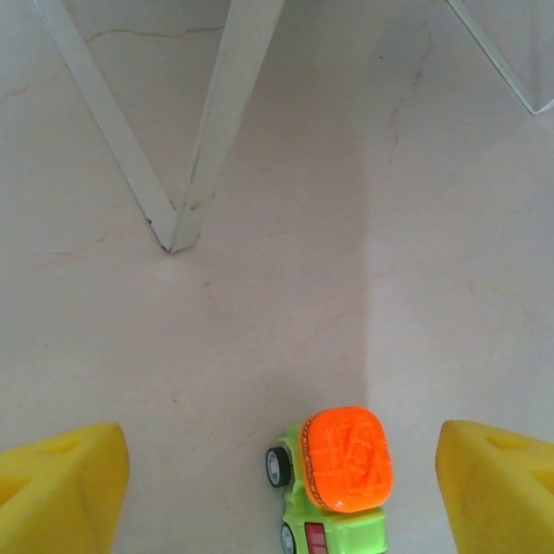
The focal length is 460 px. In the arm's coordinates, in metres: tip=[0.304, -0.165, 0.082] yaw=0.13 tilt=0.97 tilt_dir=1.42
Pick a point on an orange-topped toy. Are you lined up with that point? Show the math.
Orange-topped toy: pixel (341, 468)
Going straight down, the gripper lands at: (205, 468)
Gap right in the image ≈ 0.030 m
Gap up in the image ≈ -0.001 m
Image right, in the arm's axes = (cos(yaw), sin(yaw)) = (cos(0.13), sin(0.13)) = (0.992, 0.130)
Image up, in the arm's axes = (-sin(yaw), cos(yaw)) = (-0.130, 0.992)
Move = gap right × image right + gap up × image up = 0.030 × (0.992, 0.130) + (-0.001) × (-0.130, 0.992) = (0.030, 0.003) m
Goal = tip + move = (0.304, -0.165) + (0.030, 0.003) = (0.334, -0.162) m
Length of the move = √(0.030² + 0.003²) = 0.030 m
Lined up (within 0.02 m)? 0.030 ≥ 0.02, so no
